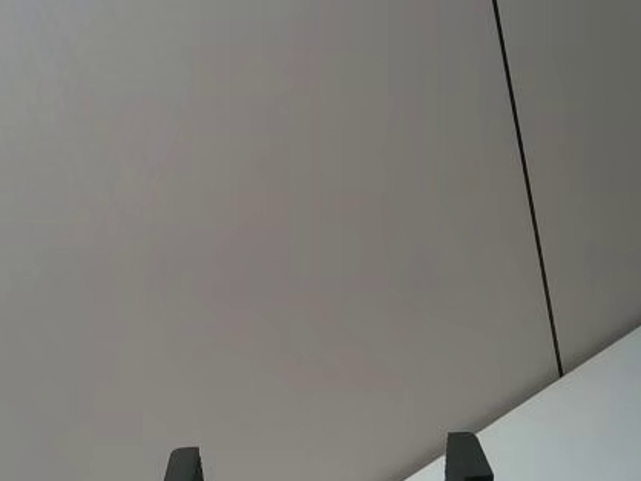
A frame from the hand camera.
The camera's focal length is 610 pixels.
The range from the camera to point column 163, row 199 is 38.3 centimeters.
